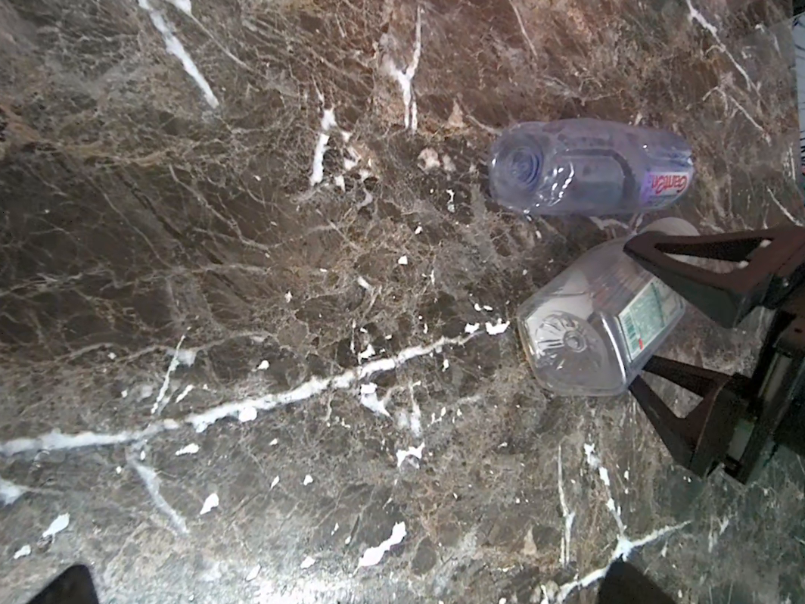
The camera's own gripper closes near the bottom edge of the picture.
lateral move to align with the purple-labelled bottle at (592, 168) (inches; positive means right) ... +6
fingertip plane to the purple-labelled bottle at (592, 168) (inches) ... 9
